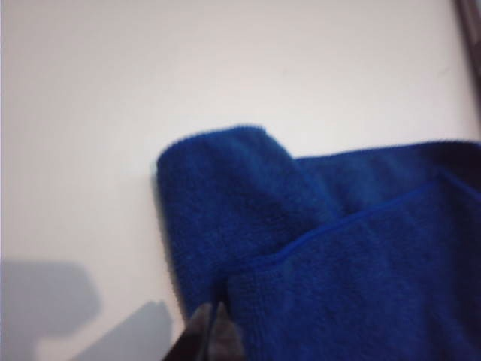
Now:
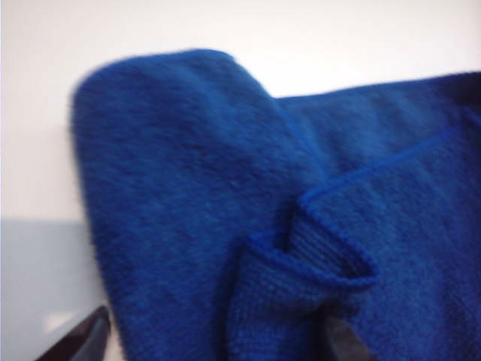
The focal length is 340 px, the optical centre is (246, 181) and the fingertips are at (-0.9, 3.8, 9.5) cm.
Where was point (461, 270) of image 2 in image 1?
[439, 292]
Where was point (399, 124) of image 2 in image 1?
[390, 178]
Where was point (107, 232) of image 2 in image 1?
[183, 252]
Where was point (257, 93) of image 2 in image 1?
[282, 156]
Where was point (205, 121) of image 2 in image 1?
[248, 176]
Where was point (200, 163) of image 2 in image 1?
[245, 205]
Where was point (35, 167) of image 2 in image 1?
[133, 206]
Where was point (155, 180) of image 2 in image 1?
[214, 216]
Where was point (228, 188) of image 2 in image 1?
[264, 223]
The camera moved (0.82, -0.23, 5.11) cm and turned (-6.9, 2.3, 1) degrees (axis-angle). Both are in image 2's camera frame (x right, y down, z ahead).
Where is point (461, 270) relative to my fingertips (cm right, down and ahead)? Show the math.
Match in image 1: (439, 292)
Lens distortion: small
Corrected for the turn = (439, 292) rotated by (6.9, -2.3, -1) degrees = (417, 243)
Disparity in x = 417 - 461 = -44 px
Pixels from centre = 417 - 246 = 171 px
Depth = (focal length * move right - pixels from centre * move ahead) / disparity = (340 * 0.82 - 171 * 5.11) / (-44) = (278.8 - 873.81) / (-44) = -595.01 / (-44) = 13.5 cm
Right of the camera = (x - centre x) * depth / focal length = (461 - 246) * 13.5 / 340 = 8.5 cm
Down from the camera = (y - centre y) * depth / focal length = (270 - 181) * 13.5 / 340 = 3.5 cm
From the fingertips = (right, down, depth) - fingertips = (8.5, 3.5, 13.5) - (-0.9, 3.8, 9.5) = (9.4, -0.3, 4.0) cm
Between the fingers? no
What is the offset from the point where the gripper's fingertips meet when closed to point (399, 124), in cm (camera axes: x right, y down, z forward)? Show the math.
Match in image 1: (390, 178)
Lens distortion: small
Corrected for the turn = (390, 178) rotated by (6.9, -2.3, -1) degrees = (375, 135)
Disparity in x = 375 - 399 = -24 px
Pixels from centre = 375 - 246 = 129 px
Depth = (focal length * move right - pixels from centre * move ahead) / disparity = (340 * 0.82 - 129 * 5.11) / (-24) = (278.8 - 659.19) / (-24) = -380.39 / (-24) = 15.8 cm
Right of the camera = (x - centre x) * depth / focal length = (399 - 246) * 15.8 / 340 = 7.1 cm
Down from the camera = (y - centre y) * depth / focal length = (124 - 181) * 15.8 / 340 = -2.6 cm
From the fingertips = (right, down, depth) - fingertips = (7.1, -2.6, 15.8) - (-0.9, 3.8, 9.5) = (8.0, -6.4, 6.3) cm
Between the fingers? no
